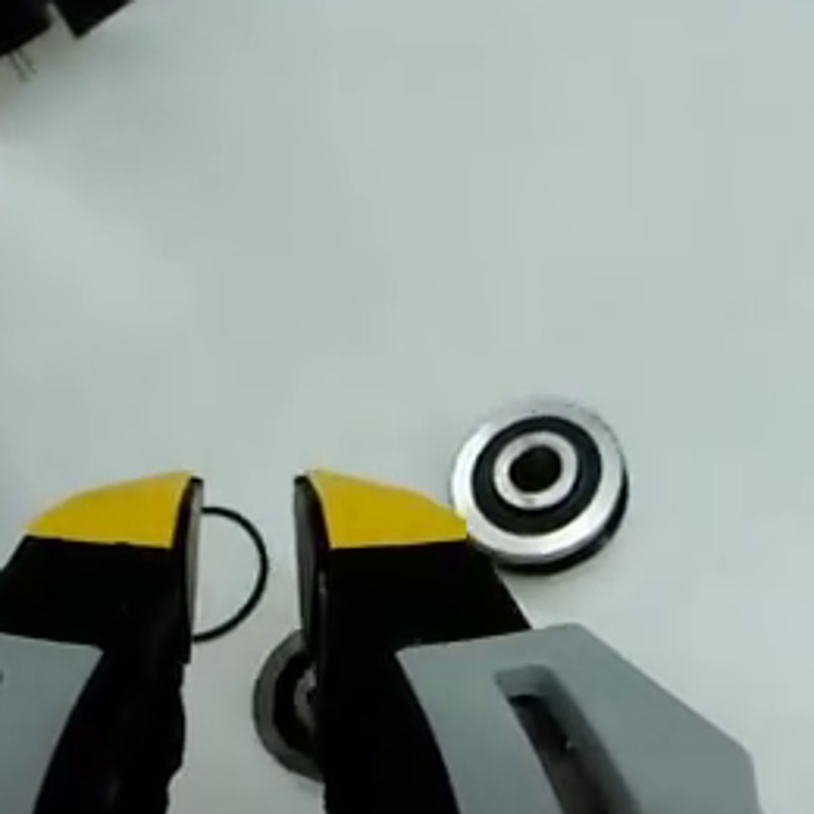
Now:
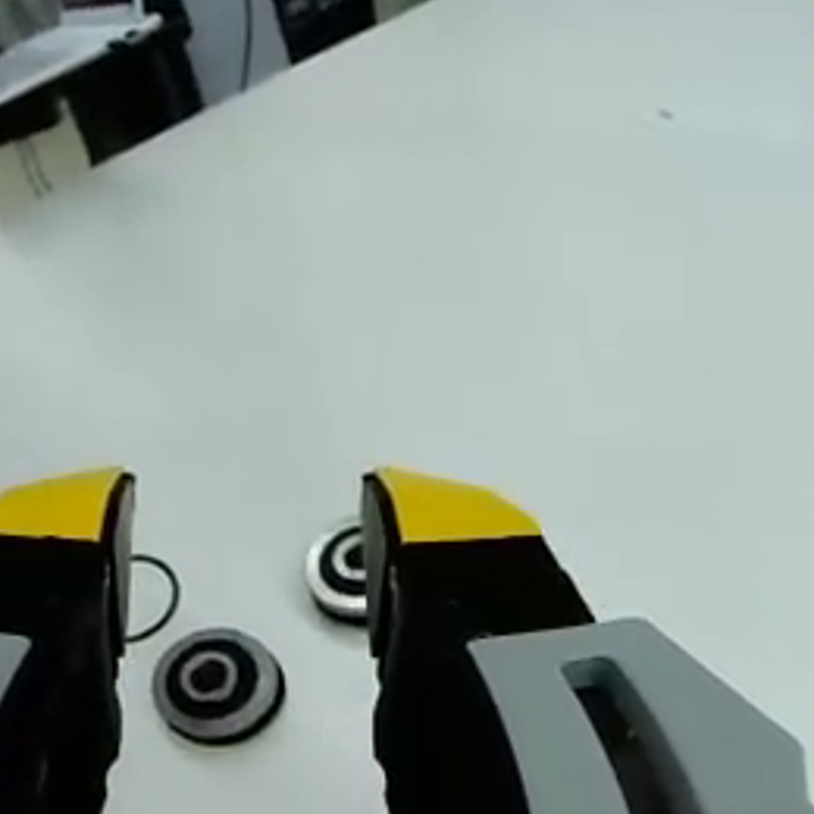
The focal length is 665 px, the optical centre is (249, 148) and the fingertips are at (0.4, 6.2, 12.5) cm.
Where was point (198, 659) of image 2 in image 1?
[285, 657]
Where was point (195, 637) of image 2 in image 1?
[286, 629]
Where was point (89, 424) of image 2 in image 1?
[108, 323]
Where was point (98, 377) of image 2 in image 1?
[105, 265]
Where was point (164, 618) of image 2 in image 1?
[249, 603]
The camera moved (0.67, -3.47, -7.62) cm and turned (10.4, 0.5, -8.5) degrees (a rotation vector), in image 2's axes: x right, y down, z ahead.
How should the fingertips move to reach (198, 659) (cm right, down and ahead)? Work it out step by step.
Same point in image 1: (285, 657)
Lens distortion: too large to triangulate
Depth ≈ 17.0 cm
Right of the camera ≈ -1.7 cm
Down from the camera ≈ 16.7 cm
Offset = (right, down, depth) - fingertips = (-1.7, 16.7, 17.0) - (0.4, 6.2, 12.5) = (-2.1, 10.5, 4.5) cm
Between the fingers? no
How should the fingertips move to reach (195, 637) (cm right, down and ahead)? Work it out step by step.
Same point in image 1: (286, 629)
Lens distortion: too large to triangulate
Depth ≈ 17.9 cm
Right of the camera ≈ -1.8 cm
Down from the camera ≈ 16.4 cm
Offset = (right, down, depth) - fingertips = (-1.8, 16.4, 17.9) - (0.4, 6.2, 12.5) = (-2.2, 10.2, 5.4) cm
Between the fingers? no
